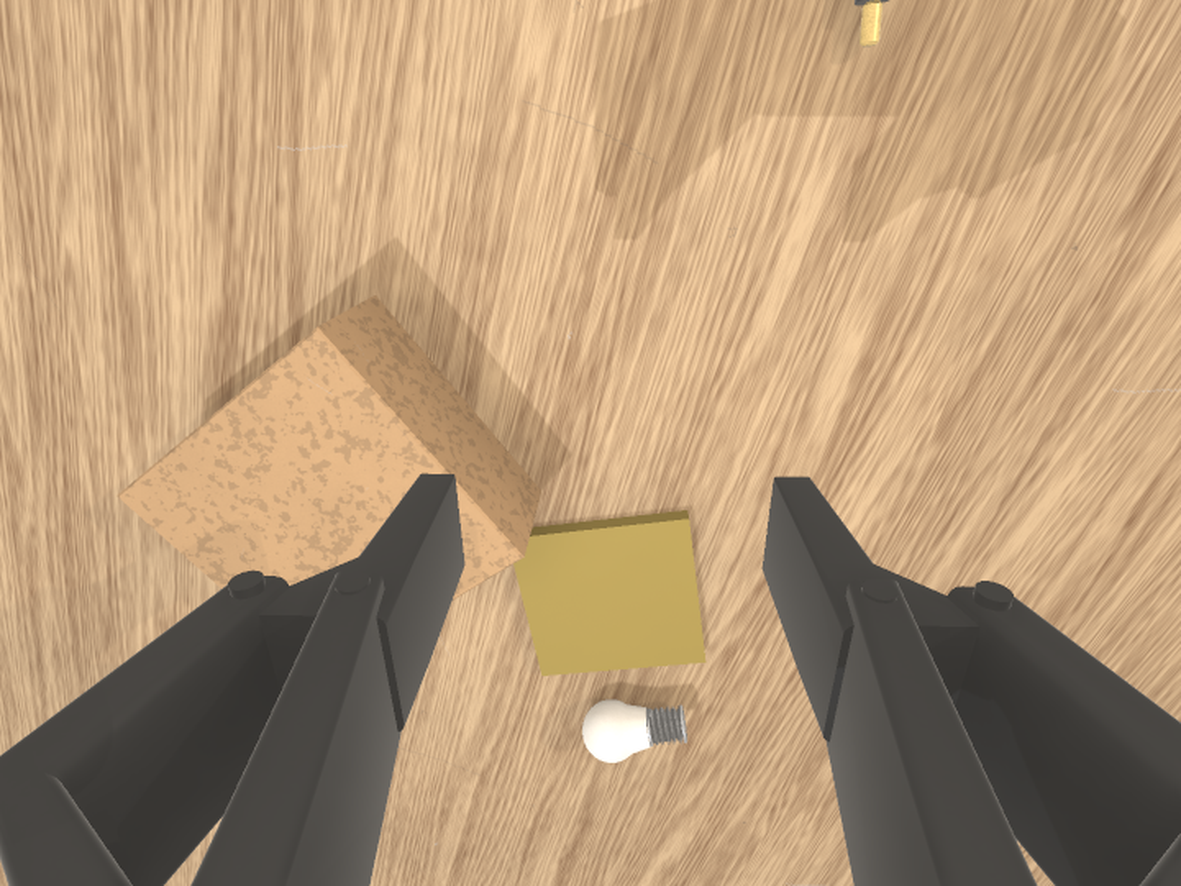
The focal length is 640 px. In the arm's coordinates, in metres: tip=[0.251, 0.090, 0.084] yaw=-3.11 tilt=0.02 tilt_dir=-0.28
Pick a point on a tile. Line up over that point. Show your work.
Tile: pixel (612, 594)
Where the gripper would land: (621, 352)
Offset right in the image ≈ -0.002 m
Offset up in the image ≈ -0.106 m
Image right, in the arm's axes = (cos(yaw), sin(yaw)) = (cos(-3.11), sin(-3.11)) = (-1.000, -0.032)
Image up, in the arm's axes = (-sin(yaw), cos(yaw)) = (0.032, -1.000)
Move = offset right * image right + offset up * image up = -0.002 * (-1.000, -0.032) + (-0.106) * (0.032, -1.000) = (-0.001, 0.106) m
Target = tip + move = (0.251, 0.090) + (-0.001, 0.106) = (0.250, 0.196) m
Distance to move = sqrt((-0.001)^2 + 0.106^2) = 0.106 m
Lined up already (within 0.02 m)? 0.106 >= 0.02, so no
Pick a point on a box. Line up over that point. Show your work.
Box: pixel (335, 461)
Where the gripper would land: (621, 352)
Offset right in the image ≈ -0.092 m
Offset up in the image ≈ -0.023 m
Image right, in the arm's axes = (cos(yaw), sin(yaw)) = (cos(-3.11), sin(-3.11)) = (-1.000, -0.032)
Image up, in the arm's axes = (-sin(yaw), cos(yaw)) = (0.032, -1.000)
Move = offset right * image right + offset up * image up = -0.092 * (-1.000, -0.032) + (-0.023) * (0.032, -1.000) = (0.091, 0.026) m
Target = tip + move = (0.251, 0.090) + (0.091, 0.026) = (0.342, 0.116) m
Distance to move = sqrt(0.091^2 + 0.026^2) = 0.095 m
Lined up already (within 0.02 m)? 0.095 >= 0.02, so no
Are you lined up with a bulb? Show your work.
Bulb: pixel (630, 729)
Where the gripper would land: (621, 352)
Offset right in the image ≈ 0.007 m
Offset up in the image ≈ -0.170 m
Image right, in the arm's axes = (cos(yaw), sin(yaw)) = (cos(-3.11), sin(-3.11)) = (-1.000, -0.032)
Image up, in the arm's axes = (-sin(yaw), cos(yaw)) = (0.032, -1.000)
Move = offset right * image right + offset up * image up = 0.007 * (-1.000, -0.032) + (-0.170) * (0.032, -1.000) = (-0.012, 0.170) m
Target = tip + move = (0.251, 0.090) + (-0.012, 0.170) = (0.239, 0.260) m
Distance to move = sqrt((-0.012)^2 + 0.170^2) = 0.170 m
Lined up (within 0.02 m)? 0.170 >= 0.02, so no
